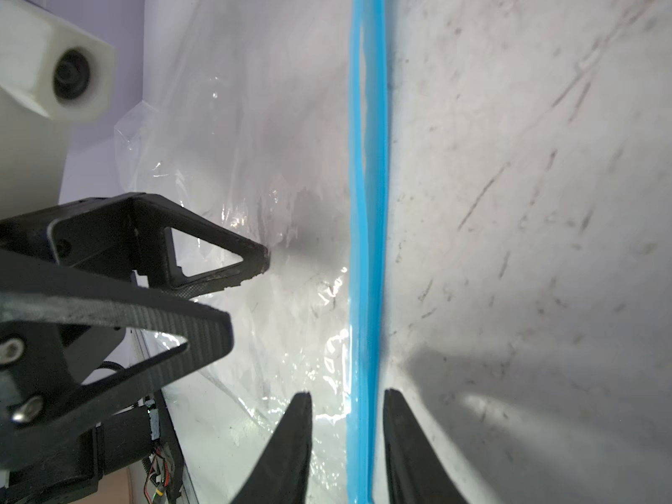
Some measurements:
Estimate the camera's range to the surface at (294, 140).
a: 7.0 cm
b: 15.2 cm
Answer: b
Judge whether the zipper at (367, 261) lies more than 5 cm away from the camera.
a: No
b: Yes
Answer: b
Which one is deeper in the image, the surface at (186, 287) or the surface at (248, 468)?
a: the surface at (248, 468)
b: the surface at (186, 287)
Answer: a
